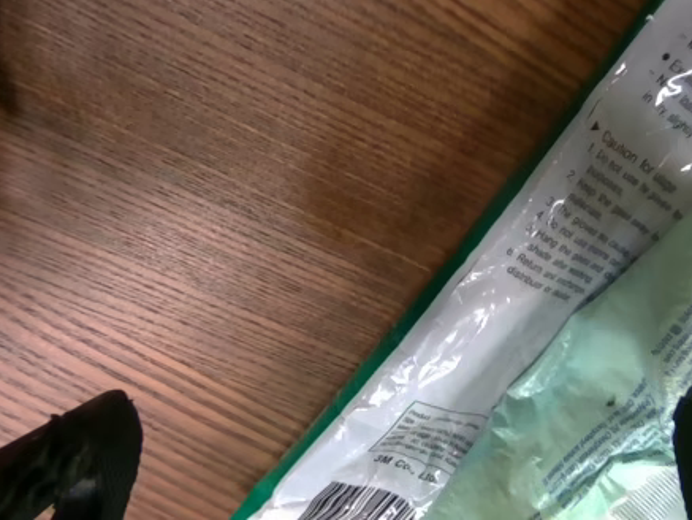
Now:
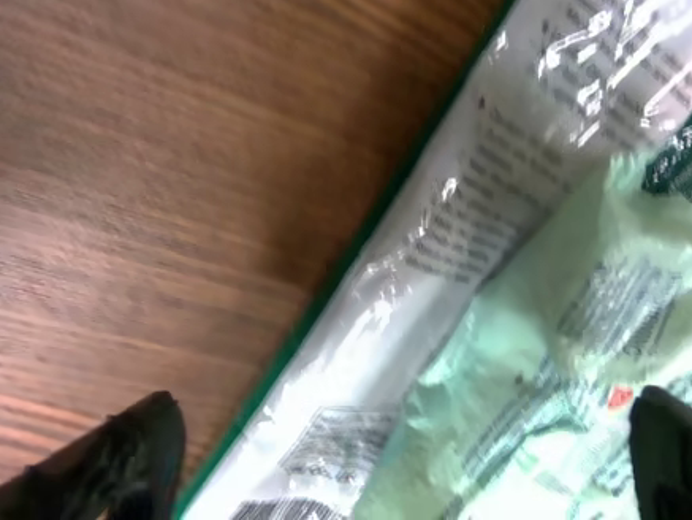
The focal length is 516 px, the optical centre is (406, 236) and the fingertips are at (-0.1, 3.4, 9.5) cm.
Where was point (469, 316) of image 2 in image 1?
[565, 333]
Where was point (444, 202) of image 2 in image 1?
[550, 218]
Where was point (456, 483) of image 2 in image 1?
[536, 498]
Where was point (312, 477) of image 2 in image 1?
[396, 470]
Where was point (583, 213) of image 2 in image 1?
[691, 238]
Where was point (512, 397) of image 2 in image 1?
[602, 419]
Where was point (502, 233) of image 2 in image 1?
[607, 255]
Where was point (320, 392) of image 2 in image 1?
[414, 387]
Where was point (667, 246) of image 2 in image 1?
out of view
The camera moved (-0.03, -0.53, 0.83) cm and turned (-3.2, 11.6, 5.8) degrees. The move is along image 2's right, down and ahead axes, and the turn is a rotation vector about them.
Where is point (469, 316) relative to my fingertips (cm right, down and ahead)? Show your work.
Same point in image 1: (565, 333)
Lens distortion: small
Corrected for the turn = (565, 333) rotated by (3.2, -11.6, -5.8) degrees = (462, 289)
Parallax in y = 289 - 316 = -27 px
Pixels from centre = 289 - 236 = 53 px
Depth = (focal length * move down - pixels from centre * move ahead) / parallax = (516 * (-0.53) - 53 * 0.83) / (-27) = (-273.48 - 43.99) / (-27) = -317.47 / (-27) = 11.8 cm
Right of the camera = (x - centre x) * depth / focal length = (469 - 406) * 11.8 / 516 = 1.4 cm
Down from the camera = (y - centre y) * depth / focal length = (316 - 236) * 11.8 / 516 = 1.8 cm
Offset = (right, down, depth) - fingertips = (1.4, 1.8, 11.8) - (-0.1, 3.4, 9.5) = (1.5, -1.6, 2.3) cm
Between the fingers? no
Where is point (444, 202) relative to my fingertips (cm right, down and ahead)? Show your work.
Same point in image 1: (550, 218)
Lens distortion: small
Corrected for the turn = (550, 218) rotated by (3.2, -11.6, -5.8) degrees = (439, 181)
Parallax in y = 181 - 202 = -21 px
Pixels from centre = 181 - 236 = -55 px
Depth = (focal length * move down - pixels from centre * move ahead) / parallax = (516 * (-0.53) - (-55) * 0.83) / (-21) = (-273.48 - (-45.65)) / (-21) = -227.83 / (-21) = 10.8 cm
Right of the camera = (x - centre x) * depth / focal length = (444 - 406) * 10.8 / 516 = 0.8 cm
Down from the camera = (y - centre y) * depth / focal length = (202 - 236) * 10.8 / 516 = -0.7 cm
Offset = (right, down, depth) - fingertips = (0.8, -0.7, 10.8) - (-0.1, 3.4, 9.5) = (0.9, -4.1, 1.3) cm
Between the fingers? no
